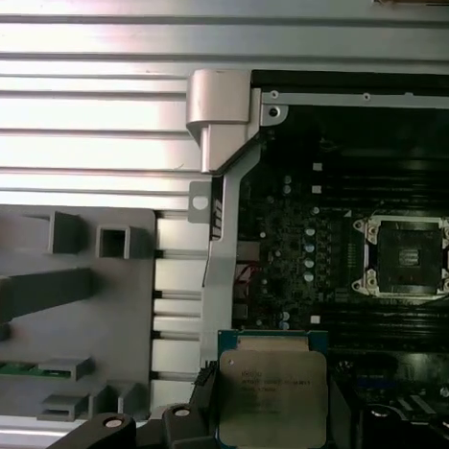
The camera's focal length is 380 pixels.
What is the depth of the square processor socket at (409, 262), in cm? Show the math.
Real span ≈ 7.5 cm
Opposite edges: (408, 297), (411, 215)
Span in pixels = √((411 − 408)² + (297 − 215)²) = 82 px
Depth = focal length × real span / span in pixels = 380 × 7.5 / 82 = 34.8 cm
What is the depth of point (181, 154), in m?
0.378
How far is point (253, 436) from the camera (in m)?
0.150
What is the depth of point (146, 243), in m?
0.371
